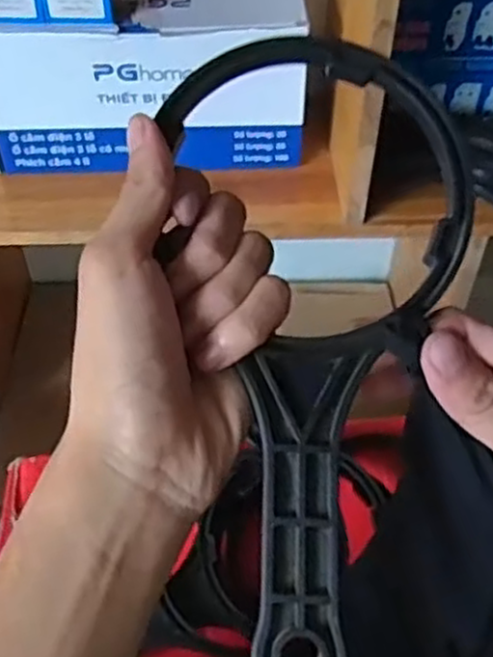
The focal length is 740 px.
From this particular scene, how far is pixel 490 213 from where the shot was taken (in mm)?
661

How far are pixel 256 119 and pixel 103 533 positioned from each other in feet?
1.613

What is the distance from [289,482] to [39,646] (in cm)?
9.7

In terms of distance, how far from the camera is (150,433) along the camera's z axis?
0.842 ft

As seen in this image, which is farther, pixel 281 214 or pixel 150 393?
pixel 281 214

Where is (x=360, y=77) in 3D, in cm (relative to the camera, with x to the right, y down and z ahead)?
(4.7, -10.4, 29.9)

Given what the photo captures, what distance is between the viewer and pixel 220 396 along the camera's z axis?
280 millimetres

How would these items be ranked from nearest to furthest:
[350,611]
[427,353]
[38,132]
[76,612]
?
[76,612], [427,353], [350,611], [38,132]

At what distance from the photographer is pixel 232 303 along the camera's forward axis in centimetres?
27.1

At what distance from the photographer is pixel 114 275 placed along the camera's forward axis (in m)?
0.255

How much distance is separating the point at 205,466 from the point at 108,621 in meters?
0.058

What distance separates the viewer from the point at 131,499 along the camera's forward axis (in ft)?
0.845

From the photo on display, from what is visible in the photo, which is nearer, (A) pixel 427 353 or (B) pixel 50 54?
(A) pixel 427 353

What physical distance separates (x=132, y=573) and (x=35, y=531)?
3.6 centimetres

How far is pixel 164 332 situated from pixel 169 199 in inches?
1.99

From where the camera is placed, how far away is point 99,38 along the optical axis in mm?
592

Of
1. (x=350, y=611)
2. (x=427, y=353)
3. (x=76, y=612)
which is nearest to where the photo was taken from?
(x=76, y=612)

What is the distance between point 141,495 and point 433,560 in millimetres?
155

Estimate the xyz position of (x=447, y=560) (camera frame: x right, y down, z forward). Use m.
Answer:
(0.086, 0.098, 0.335)

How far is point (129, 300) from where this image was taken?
25.5cm

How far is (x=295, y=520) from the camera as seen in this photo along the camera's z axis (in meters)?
0.276

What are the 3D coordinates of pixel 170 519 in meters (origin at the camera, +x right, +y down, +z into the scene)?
(-0.027, 0.065, 0.267)

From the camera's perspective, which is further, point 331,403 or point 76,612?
point 331,403
